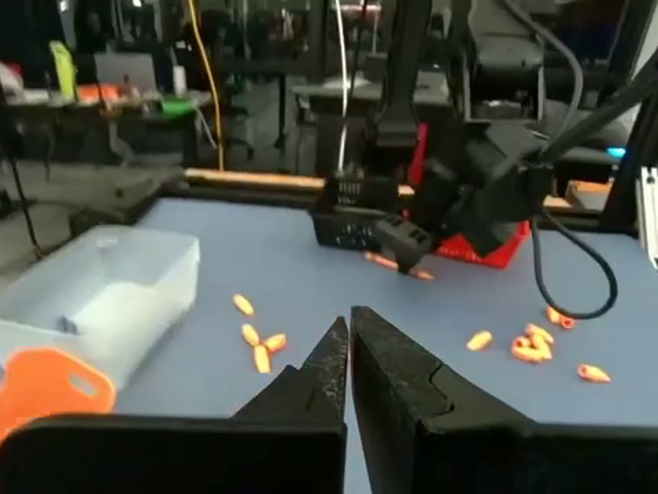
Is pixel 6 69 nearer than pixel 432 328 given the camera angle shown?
No

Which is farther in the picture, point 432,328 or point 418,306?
point 418,306

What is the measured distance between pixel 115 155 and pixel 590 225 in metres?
3.698

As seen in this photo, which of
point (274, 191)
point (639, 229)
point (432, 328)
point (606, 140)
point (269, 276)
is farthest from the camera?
point (606, 140)

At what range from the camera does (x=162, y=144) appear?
9.155 ft

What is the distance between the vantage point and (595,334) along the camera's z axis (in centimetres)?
46.9

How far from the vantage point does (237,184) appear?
0.798 m

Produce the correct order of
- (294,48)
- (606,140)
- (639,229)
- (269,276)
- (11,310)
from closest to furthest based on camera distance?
(11,310)
(269,276)
(639,229)
(606,140)
(294,48)

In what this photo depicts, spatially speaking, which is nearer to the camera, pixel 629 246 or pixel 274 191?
pixel 629 246

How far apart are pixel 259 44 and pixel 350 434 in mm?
3480

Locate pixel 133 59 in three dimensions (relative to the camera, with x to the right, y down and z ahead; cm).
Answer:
(-100.2, -96.0, 220.0)

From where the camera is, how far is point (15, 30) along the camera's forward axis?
9.624 feet

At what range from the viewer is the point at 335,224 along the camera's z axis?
0.591m

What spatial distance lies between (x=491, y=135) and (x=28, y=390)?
1.389 feet

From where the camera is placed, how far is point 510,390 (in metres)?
0.388

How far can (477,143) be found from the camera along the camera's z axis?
40.6 cm

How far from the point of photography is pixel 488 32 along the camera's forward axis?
0.408 metres

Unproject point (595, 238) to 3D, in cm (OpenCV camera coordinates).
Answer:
(39.1, -1.3, 68.3)

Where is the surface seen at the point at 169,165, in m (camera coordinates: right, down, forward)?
(-1.153, -0.588, 3.123)

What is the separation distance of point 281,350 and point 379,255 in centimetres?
22.8

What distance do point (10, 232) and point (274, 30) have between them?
7.488ft

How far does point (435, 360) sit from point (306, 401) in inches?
1.08

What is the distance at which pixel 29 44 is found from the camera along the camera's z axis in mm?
2984
